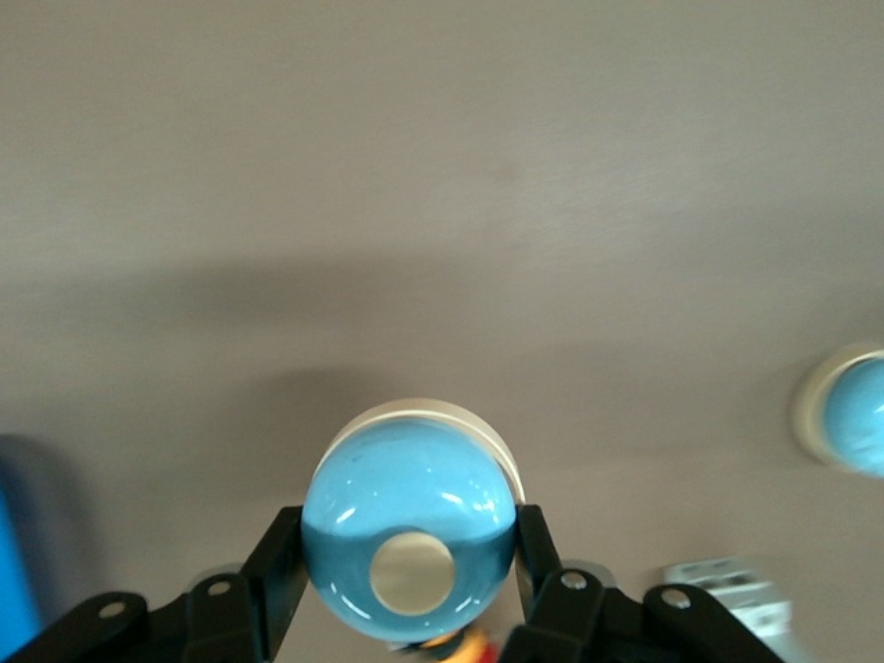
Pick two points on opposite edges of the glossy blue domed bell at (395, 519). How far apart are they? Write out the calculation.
True size ~ 5.4 cm
Endpoints: (305, 510), (514, 532)
Size in the image = sqrt((514 - 305)**2 + (532 - 510)**2) = 210 px
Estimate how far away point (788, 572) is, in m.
0.29
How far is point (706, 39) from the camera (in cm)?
24.4
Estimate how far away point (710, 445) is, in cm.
27.8
